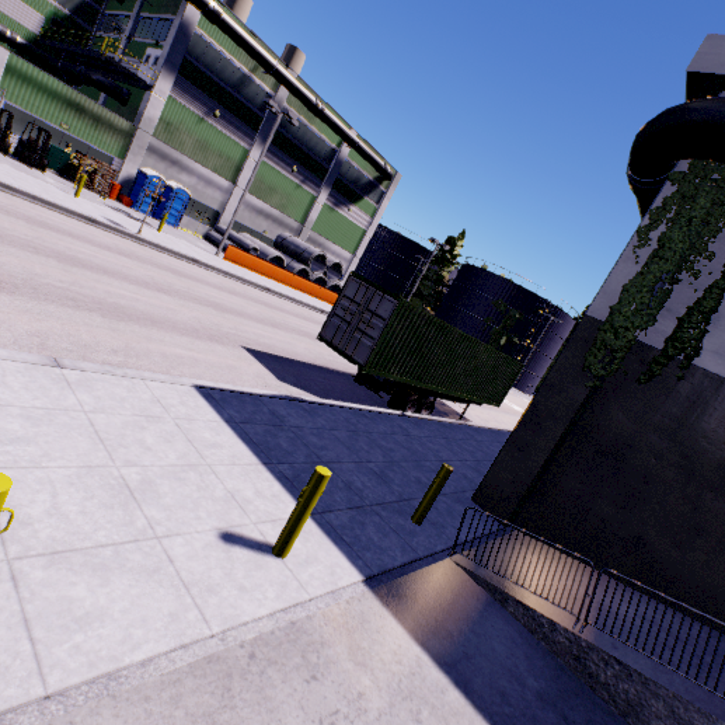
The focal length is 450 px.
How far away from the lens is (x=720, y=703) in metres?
5.40

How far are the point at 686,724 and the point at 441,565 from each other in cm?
345

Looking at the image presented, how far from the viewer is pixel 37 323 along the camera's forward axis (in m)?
8.68

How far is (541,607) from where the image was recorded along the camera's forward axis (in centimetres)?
657

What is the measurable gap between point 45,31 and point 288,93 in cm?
2060

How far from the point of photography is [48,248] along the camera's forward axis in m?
13.6

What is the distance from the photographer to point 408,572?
6402mm

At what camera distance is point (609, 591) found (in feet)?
26.5

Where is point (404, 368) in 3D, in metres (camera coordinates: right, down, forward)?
(1.39, 0.19, 14.54)

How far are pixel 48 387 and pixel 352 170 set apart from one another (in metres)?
43.5

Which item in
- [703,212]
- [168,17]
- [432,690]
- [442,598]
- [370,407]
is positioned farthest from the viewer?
[168,17]

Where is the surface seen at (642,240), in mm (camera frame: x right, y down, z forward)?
(5811, -2520, 9091)

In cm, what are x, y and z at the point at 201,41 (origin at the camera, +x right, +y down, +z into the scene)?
(-1104, -2209, 3189)

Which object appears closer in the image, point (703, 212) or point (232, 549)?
point (232, 549)

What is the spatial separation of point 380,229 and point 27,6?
153 ft

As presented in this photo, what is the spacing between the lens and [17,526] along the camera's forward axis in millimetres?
4080

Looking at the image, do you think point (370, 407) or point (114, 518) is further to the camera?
point (370, 407)

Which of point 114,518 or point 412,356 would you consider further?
point 412,356

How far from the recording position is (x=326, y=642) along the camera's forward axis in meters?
4.52

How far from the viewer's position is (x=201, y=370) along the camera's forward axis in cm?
1047

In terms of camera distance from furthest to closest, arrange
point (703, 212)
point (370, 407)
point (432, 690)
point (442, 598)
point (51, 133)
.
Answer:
point (51, 133)
point (370, 407)
point (703, 212)
point (442, 598)
point (432, 690)

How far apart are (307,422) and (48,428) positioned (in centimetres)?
510

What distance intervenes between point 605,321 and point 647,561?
4.84 meters
